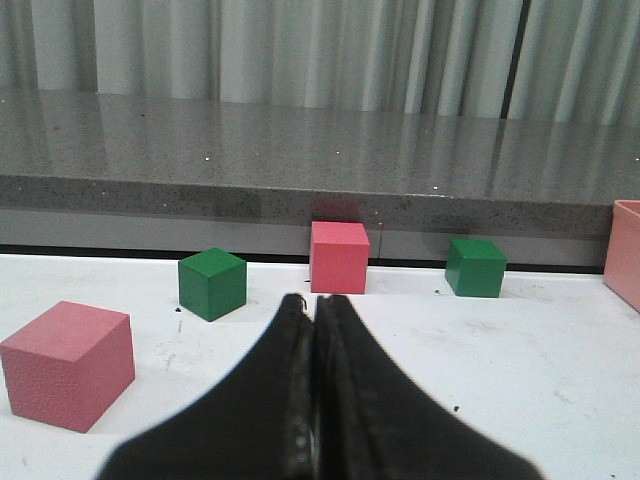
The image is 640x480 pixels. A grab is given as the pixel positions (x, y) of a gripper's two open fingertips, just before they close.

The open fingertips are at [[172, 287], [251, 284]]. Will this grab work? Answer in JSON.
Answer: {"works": true}

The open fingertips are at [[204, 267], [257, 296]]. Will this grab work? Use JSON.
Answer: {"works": true}

